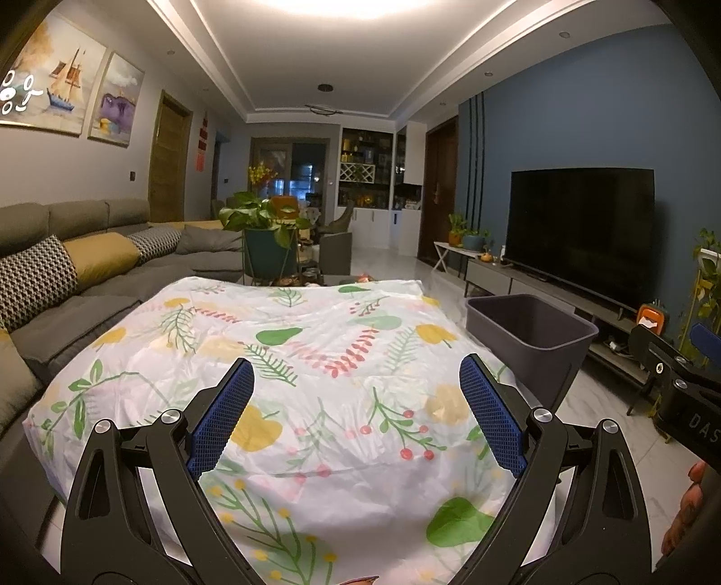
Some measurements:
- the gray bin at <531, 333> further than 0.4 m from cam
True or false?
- True.
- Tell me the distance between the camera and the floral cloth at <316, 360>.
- Roughly 0.388 m.
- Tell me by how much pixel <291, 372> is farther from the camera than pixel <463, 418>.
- Roughly 0.082 m.
